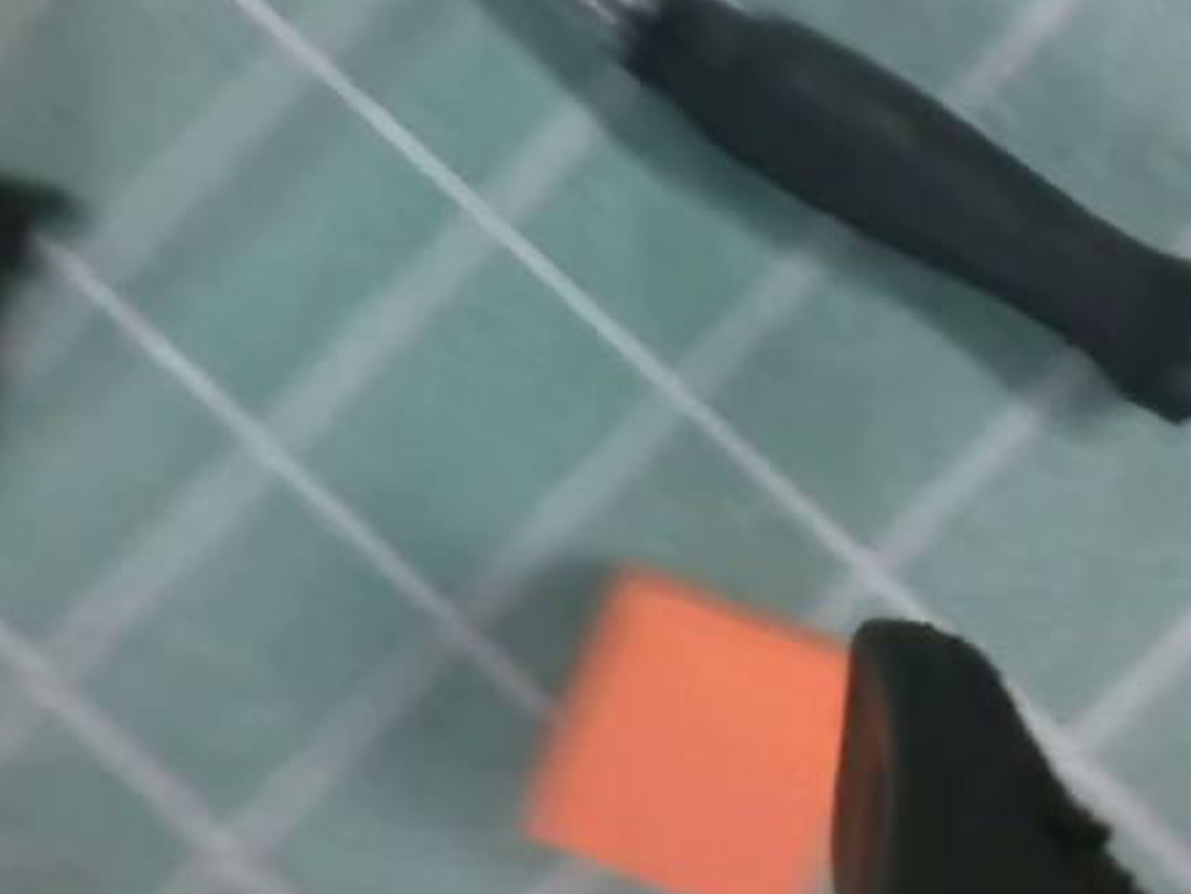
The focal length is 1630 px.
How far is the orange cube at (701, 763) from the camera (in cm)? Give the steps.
True size ≈ 4.1 cm
Edges: (656, 888), (757, 614)
Size in the image = sqrt((757 - 656)^2 + (888 - 614)^2) = 292 px
Distance from the camera = focal length * true size / size in the image = 1630 * 4.1 / 292 = 22.9 cm
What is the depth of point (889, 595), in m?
0.26
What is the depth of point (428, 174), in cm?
26.8
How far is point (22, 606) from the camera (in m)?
0.28
